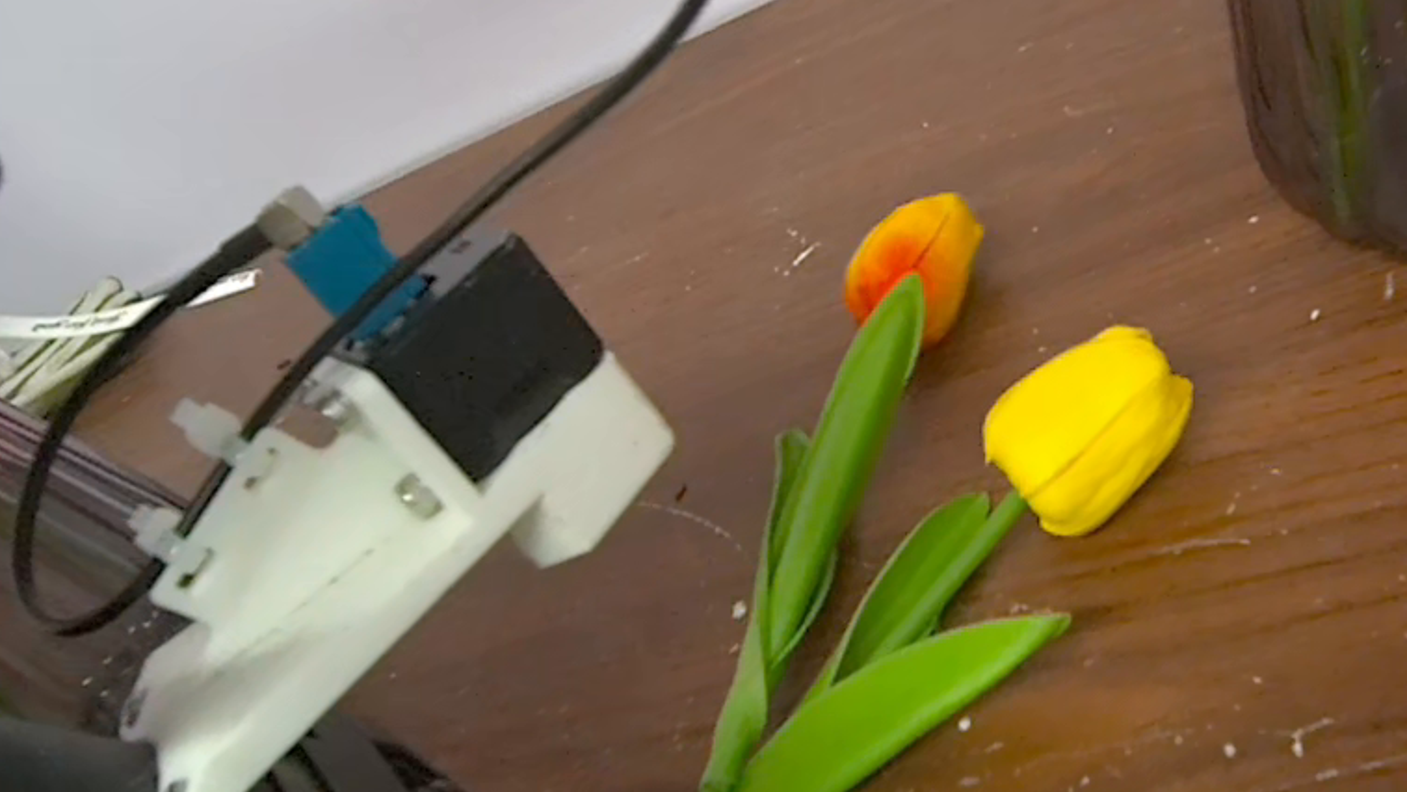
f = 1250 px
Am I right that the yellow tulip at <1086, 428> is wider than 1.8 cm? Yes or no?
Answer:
Yes.
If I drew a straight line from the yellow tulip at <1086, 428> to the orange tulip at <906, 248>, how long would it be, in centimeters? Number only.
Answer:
10.6
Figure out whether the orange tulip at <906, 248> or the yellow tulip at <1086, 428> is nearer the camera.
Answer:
yellow tulip
